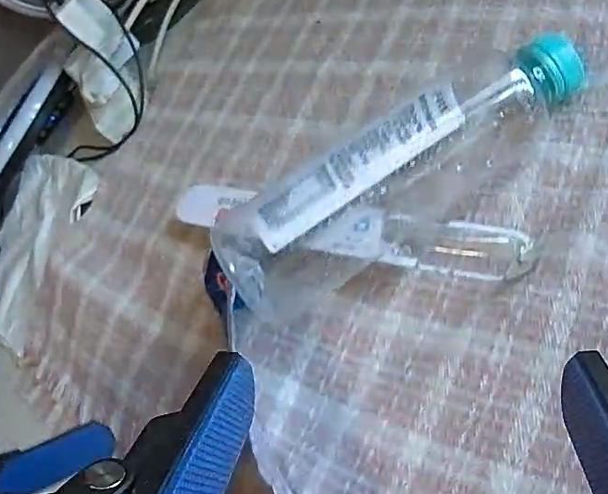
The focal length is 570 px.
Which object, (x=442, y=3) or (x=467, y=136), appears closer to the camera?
(x=467, y=136)

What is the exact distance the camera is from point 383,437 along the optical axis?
0.23 m

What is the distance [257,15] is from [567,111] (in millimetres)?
289

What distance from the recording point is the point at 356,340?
0.865ft

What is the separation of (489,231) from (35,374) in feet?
1.20

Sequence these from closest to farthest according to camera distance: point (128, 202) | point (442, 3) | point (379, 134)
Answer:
point (379, 134) → point (442, 3) → point (128, 202)

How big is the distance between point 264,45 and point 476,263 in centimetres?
26.6

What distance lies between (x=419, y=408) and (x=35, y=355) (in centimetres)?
33.4

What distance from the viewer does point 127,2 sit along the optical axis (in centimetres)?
60.0

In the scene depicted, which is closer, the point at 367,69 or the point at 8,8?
the point at 367,69

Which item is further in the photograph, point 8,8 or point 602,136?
point 8,8

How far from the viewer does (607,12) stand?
26.3 cm

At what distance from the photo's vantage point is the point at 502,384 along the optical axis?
0.21 m

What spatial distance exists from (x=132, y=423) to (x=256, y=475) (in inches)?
4.18

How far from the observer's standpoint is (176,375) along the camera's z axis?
322mm

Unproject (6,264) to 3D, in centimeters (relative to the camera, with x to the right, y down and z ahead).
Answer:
(-30.6, 2.1, 52.9)

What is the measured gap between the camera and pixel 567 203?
0.750 ft

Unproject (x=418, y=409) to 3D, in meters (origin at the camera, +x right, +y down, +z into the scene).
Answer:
(0.045, 0.067, 0.224)

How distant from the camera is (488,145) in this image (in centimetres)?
27.1

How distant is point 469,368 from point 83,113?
20.19 inches

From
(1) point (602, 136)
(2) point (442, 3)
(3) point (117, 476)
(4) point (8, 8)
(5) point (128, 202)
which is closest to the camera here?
(3) point (117, 476)

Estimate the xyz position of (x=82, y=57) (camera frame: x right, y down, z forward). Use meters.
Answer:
(-0.222, -0.177, 0.508)

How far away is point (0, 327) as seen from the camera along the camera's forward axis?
484 mm
